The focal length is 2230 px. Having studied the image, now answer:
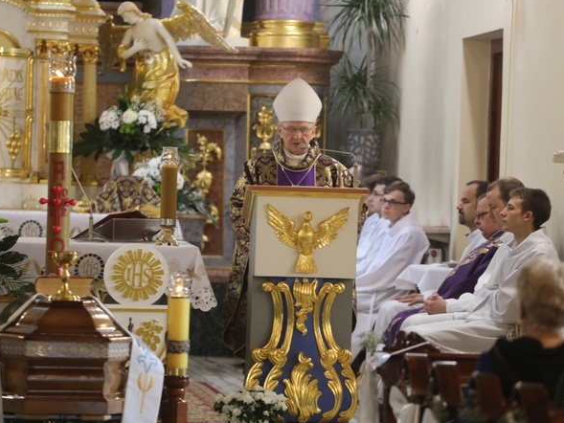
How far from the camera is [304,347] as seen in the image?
10333 mm

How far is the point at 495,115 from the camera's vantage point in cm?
1703

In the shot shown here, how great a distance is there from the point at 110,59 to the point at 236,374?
11.8ft

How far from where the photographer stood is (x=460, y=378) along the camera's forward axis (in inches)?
273

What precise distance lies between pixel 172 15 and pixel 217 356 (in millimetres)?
3078

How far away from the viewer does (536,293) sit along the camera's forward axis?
19.3ft

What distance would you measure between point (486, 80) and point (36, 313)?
35.2ft

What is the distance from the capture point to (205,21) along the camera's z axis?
706 inches

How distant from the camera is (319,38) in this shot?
20.0 meters

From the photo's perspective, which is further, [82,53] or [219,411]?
[82,53]

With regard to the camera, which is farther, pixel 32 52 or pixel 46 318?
pixel 32 52

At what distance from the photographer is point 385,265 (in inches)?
626

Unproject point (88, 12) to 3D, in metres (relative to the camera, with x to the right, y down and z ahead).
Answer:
(-1.46, -1.50, 16.84)

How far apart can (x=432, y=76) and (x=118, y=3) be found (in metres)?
3.41

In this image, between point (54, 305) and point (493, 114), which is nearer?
point (54, 305)

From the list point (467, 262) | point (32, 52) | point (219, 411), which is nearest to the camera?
point (219, 411)

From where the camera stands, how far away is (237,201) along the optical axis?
11.3m

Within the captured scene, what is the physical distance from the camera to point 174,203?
1147 cm

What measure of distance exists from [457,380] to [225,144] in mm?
13781

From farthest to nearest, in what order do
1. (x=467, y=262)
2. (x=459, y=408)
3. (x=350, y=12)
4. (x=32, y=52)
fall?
(x=350, y=12) → (x=32, y=52) → (x=467, y=262) → (x=459, y=408)

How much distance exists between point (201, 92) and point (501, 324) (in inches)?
335

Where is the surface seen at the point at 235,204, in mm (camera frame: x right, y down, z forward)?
(-239, -37, 11337)

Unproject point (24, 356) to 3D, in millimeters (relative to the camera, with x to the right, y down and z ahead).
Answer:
(-767, 432, 6633)
